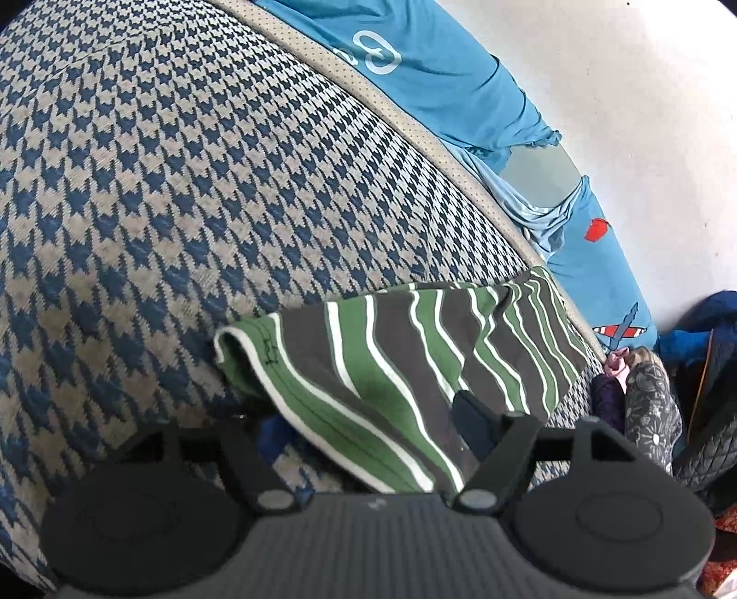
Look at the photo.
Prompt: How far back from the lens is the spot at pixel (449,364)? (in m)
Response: 0.246m.

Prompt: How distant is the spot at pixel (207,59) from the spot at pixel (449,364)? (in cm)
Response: 34.0cm.

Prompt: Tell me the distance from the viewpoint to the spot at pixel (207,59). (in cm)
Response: 21.7cm.

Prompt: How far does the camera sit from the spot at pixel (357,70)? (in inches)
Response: 14.0in.

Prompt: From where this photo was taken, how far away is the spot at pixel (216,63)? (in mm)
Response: 223mm.

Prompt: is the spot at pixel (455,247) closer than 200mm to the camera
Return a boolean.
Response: False

